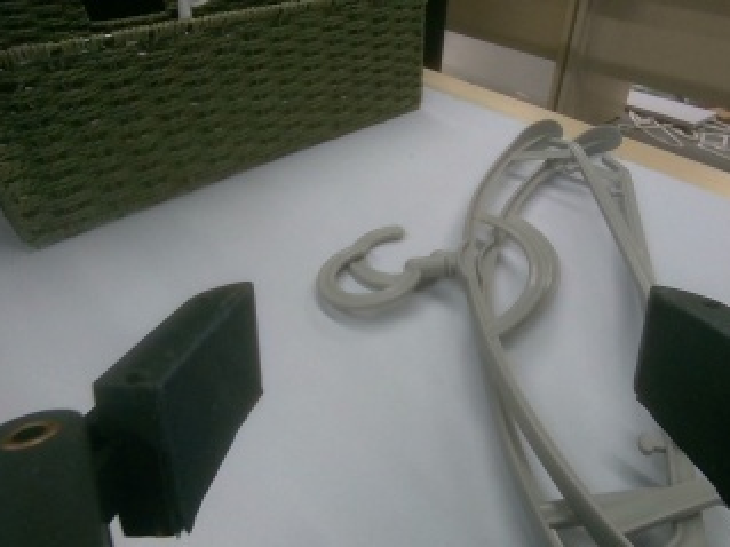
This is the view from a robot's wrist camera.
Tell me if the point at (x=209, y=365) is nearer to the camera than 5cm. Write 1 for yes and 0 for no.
0

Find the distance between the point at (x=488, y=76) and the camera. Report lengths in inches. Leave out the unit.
92.4

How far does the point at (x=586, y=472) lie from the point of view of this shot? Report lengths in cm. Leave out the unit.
21.0

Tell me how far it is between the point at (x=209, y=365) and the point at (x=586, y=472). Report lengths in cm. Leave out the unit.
19.5

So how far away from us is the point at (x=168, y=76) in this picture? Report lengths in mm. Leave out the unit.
350

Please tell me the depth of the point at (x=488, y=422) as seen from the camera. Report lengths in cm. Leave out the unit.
23.2

